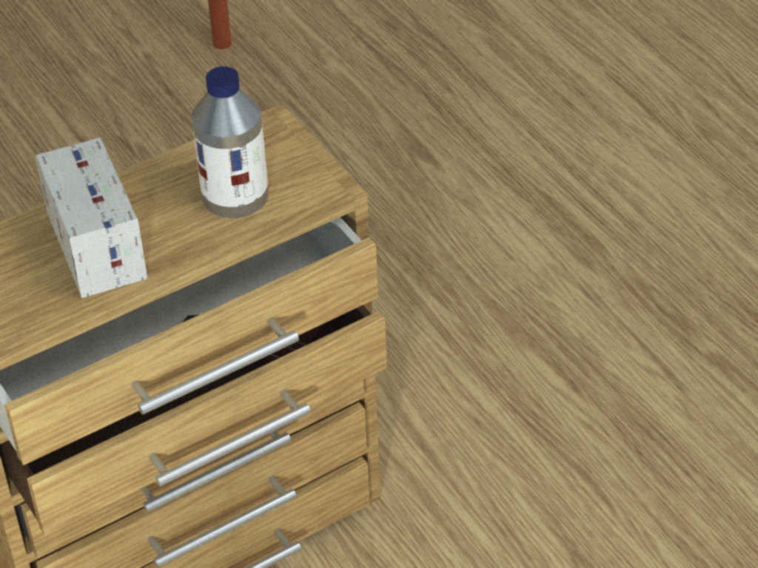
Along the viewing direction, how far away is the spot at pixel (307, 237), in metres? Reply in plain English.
Around 1.90 m.
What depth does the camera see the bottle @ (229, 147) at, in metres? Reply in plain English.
Roughly 1.73 m from the viewpoint.
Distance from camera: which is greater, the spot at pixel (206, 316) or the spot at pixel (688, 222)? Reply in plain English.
My answer is the spot at pixel (688, 222).
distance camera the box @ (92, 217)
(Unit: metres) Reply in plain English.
Close to 1.69 m.
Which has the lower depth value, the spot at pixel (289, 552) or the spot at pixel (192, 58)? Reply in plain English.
the spot at pixel (289, 552)
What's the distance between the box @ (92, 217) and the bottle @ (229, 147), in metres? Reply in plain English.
That's roughly 0.14 m.
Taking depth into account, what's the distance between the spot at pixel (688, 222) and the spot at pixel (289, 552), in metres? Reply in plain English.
Best guess: 0.75 m.
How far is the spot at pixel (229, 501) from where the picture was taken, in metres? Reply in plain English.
It's roughly 1.98 m from the lens.
